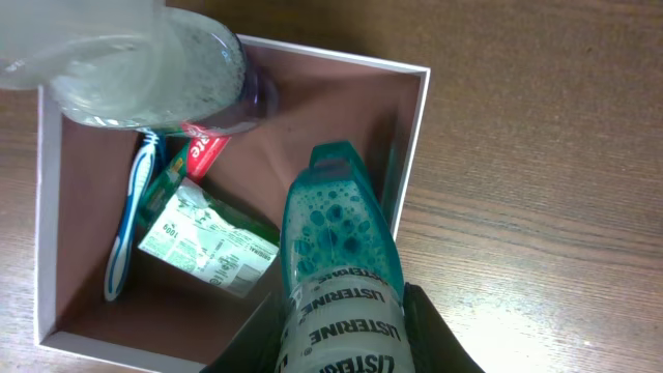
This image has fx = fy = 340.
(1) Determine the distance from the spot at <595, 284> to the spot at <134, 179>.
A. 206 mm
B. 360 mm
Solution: B
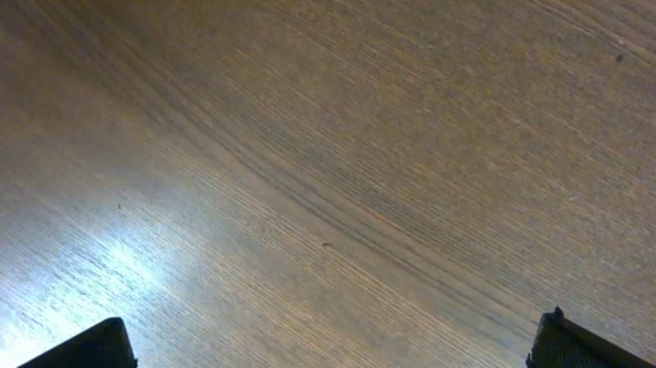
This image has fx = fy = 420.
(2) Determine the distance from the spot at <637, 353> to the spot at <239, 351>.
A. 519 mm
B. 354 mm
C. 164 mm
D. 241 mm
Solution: D
